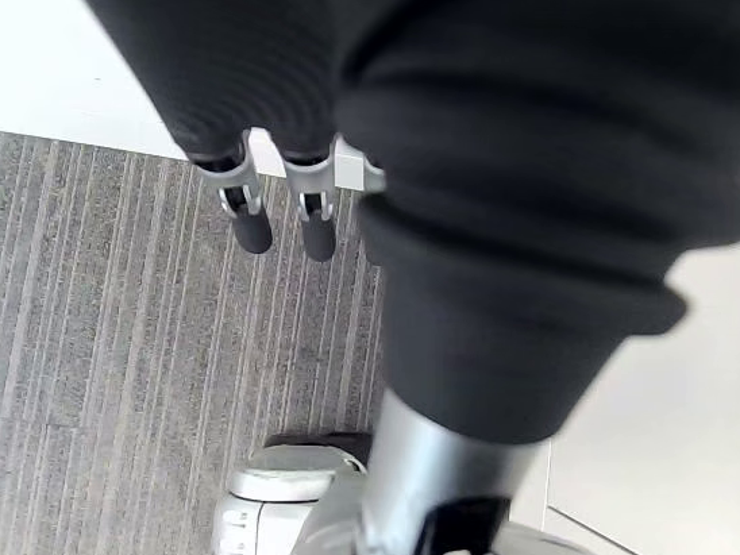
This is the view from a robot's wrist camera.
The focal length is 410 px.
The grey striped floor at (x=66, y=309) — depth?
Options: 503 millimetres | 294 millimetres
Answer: 503 millimetres
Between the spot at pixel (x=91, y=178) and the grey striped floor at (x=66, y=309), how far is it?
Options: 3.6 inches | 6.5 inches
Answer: 6.5 inches
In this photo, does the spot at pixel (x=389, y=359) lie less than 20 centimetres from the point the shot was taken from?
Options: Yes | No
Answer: Yes
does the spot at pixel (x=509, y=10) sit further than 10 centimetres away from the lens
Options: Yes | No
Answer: No
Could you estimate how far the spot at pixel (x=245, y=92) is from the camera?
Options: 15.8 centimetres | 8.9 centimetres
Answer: 8.9 centimetres
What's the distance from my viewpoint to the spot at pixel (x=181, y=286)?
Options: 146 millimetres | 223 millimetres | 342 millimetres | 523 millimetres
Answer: 523 millimetres
